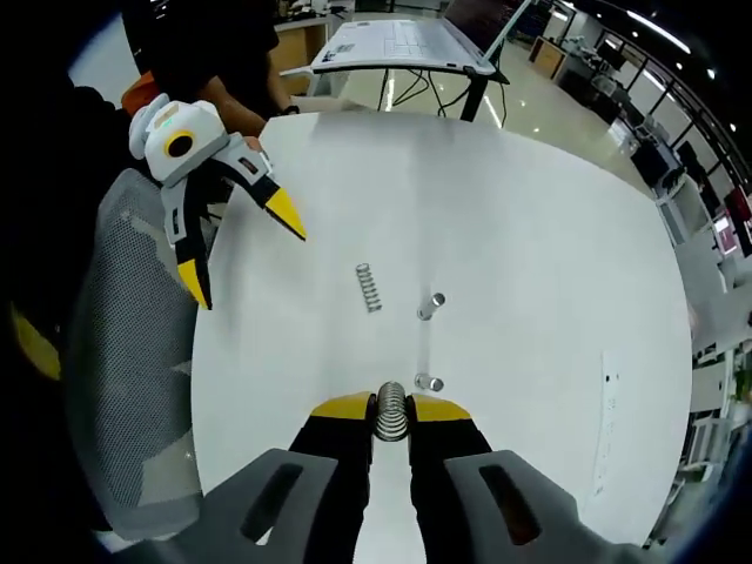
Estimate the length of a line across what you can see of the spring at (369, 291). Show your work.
Physical span ≈ 5.5 cm
Edge pixels: (361, 263), (375, 310)
Span in the image = √((375 − 361)² + (310 − 263)²) = 49 px
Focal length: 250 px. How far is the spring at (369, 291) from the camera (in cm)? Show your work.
Distance from the camera = focal length × physical span ÷ span in the image = 250 × 5.5 ÷ 49 = 28.1 cm
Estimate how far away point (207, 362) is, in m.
0.230
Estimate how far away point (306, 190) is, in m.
0.311
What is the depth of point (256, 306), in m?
0.256
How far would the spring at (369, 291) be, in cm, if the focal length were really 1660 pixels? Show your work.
Distance from the camera = focal length × physical span ÷ span in the image = 1660 × 5.5 ÷ 49 = 186.3 cm
